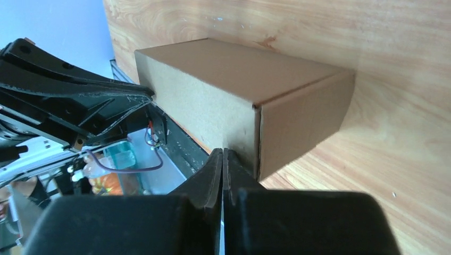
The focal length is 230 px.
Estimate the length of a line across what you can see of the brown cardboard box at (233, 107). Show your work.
True size ≈ 16.1 cm
Endpoints: (154, 90), (336, 131)
Size in pixels = √((336 - 154)² + (131 - 90)²) = 187 px
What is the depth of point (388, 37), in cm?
13.5
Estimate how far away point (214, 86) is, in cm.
13.2
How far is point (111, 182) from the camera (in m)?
0.936
